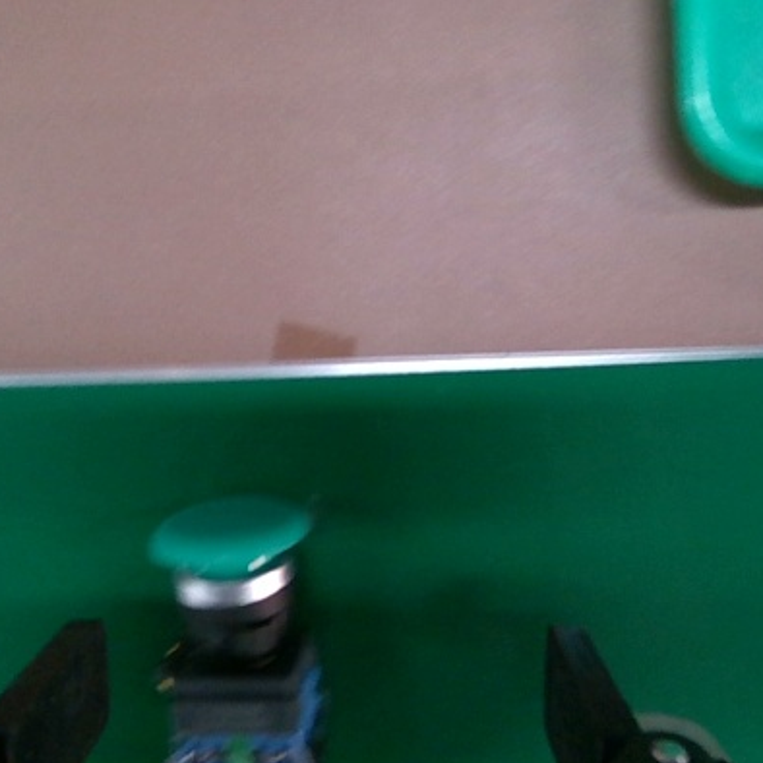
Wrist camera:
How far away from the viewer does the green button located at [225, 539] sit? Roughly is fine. 7 inches.
